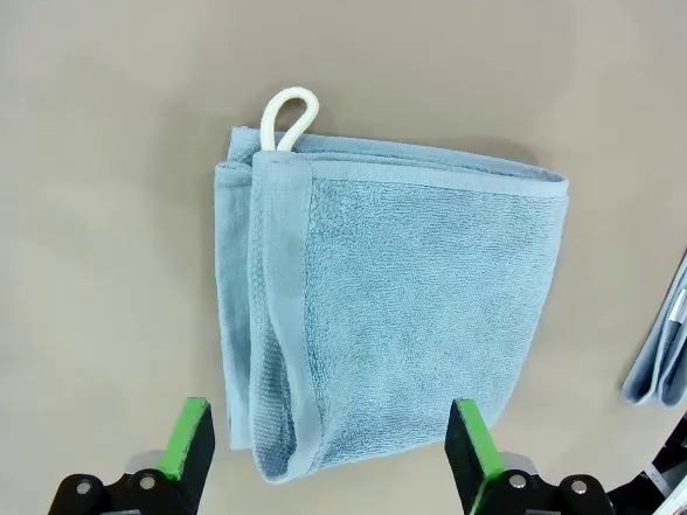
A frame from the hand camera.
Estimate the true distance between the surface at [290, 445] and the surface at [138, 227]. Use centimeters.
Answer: Somewhere around 13.0 cm.
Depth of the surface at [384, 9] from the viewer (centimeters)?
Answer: It's about 16.1 cm away.
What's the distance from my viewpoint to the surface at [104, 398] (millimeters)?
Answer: 212 mm from the camera.
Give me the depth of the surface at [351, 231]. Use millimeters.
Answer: That's 177 mm.
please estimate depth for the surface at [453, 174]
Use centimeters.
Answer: Close to 18.1 cm.
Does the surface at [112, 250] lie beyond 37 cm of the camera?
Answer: nope
